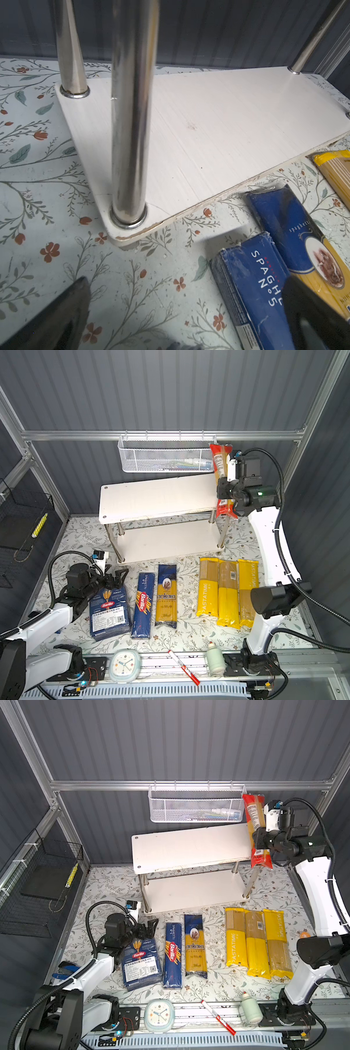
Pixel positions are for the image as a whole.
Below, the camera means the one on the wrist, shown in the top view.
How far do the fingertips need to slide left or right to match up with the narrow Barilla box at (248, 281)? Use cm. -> 6 right
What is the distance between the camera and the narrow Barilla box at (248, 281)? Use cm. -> 18
